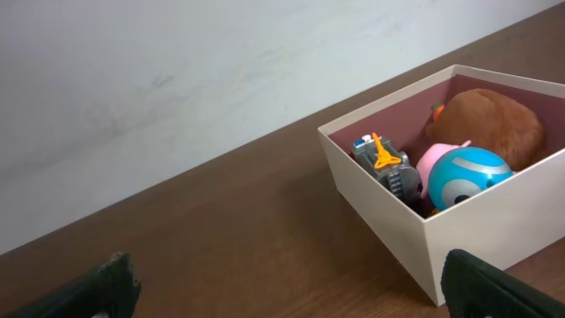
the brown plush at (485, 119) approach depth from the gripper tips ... 21.6 centimeters
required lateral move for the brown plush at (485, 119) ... Right
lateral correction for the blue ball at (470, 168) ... Right
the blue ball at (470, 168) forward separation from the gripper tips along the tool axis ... 14.3 centimeters
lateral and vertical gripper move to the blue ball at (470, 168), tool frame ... 13.6 centimeters right, 4.3 centimeters down
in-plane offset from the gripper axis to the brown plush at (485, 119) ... 18.3 centimeters right, 3.0 centimeters down
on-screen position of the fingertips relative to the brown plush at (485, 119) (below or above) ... Below
